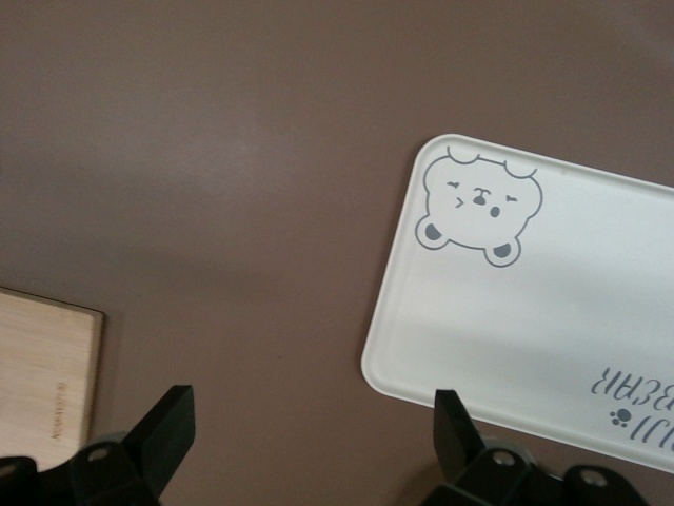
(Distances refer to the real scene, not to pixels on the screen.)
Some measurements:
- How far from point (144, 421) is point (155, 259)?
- 34.4 cm
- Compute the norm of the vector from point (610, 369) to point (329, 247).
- 30.6 cm
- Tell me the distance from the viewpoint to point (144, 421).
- 12.3 cm
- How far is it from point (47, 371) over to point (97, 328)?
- 7.5 cm
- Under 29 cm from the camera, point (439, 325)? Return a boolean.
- False
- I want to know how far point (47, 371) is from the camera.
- 44.5 cm
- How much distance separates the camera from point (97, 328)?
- 44.1 cm
